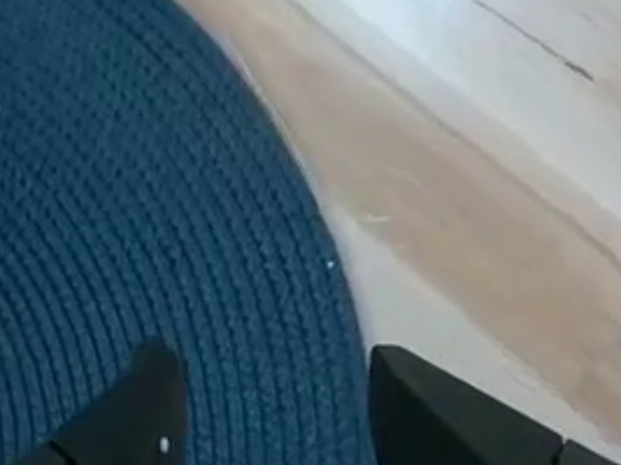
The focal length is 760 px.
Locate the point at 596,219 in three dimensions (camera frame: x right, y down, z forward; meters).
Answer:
(0.071, -0.003, 0.202)

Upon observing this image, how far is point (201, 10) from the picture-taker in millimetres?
210

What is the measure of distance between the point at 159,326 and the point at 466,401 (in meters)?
0.13

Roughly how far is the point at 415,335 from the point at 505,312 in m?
0.02

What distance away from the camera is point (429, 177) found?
20.5 cm

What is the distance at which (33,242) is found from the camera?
21.0cm

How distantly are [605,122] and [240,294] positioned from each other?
10.3 centimetres

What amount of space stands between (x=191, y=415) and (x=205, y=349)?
1.8cm

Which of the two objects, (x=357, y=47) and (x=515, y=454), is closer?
(x=515, y=454)

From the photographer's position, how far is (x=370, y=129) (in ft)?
0.68

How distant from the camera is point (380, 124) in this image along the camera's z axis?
20.6 centimetres

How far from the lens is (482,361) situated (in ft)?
0.67

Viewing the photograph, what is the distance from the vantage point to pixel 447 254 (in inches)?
8.05

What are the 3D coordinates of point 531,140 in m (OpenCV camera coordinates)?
(0.055, -0.023, 0.203)

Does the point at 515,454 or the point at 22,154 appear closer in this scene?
the point at 515,454

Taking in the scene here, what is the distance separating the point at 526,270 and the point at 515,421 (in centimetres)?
12.5

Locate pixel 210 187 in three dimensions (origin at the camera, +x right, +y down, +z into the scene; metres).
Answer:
(-0.028, -0.012, 0.206)

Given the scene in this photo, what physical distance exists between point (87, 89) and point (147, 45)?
0.070 feet

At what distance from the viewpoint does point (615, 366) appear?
7.91 inches

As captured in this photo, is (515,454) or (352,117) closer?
(515,454)

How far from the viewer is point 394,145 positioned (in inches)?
8.10
